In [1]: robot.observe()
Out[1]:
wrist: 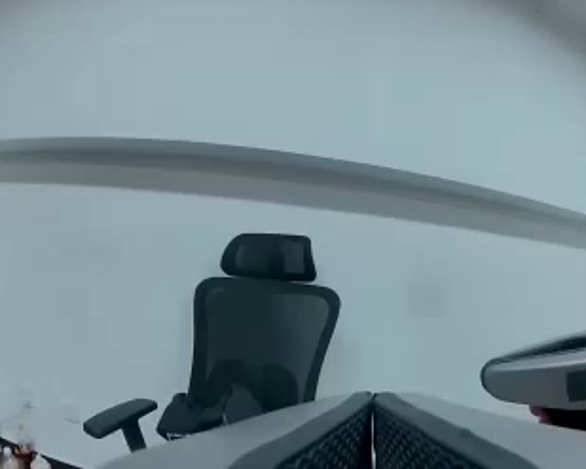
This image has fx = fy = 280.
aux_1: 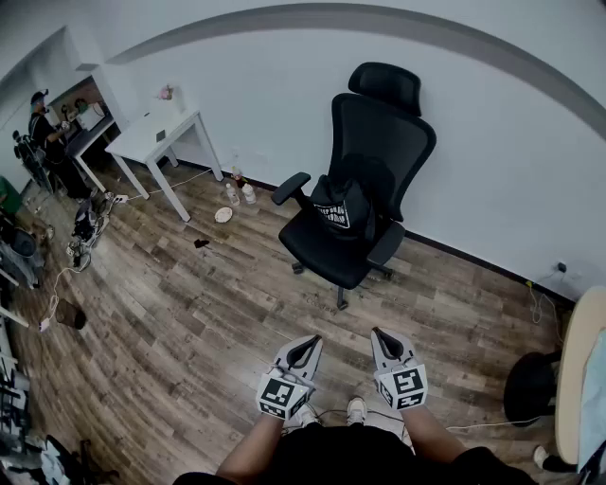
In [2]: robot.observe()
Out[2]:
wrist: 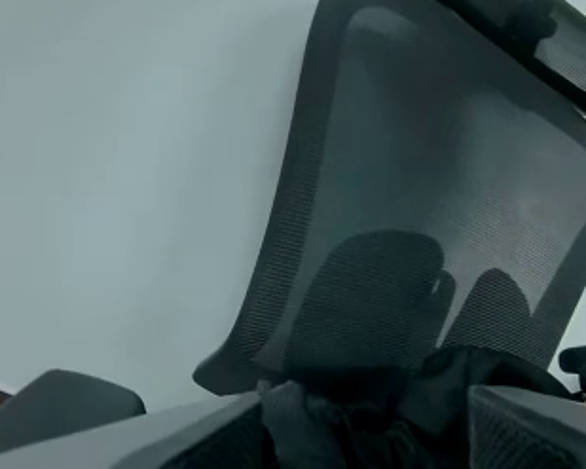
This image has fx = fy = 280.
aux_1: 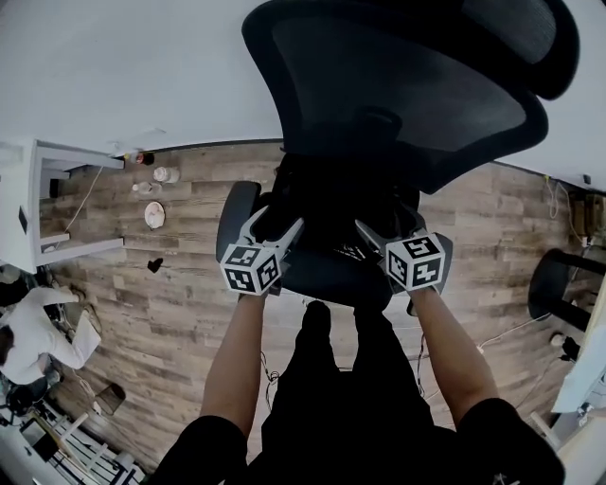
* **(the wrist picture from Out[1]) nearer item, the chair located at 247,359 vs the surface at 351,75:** The chair located at 247,359
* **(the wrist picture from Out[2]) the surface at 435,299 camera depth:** 28.6 cm
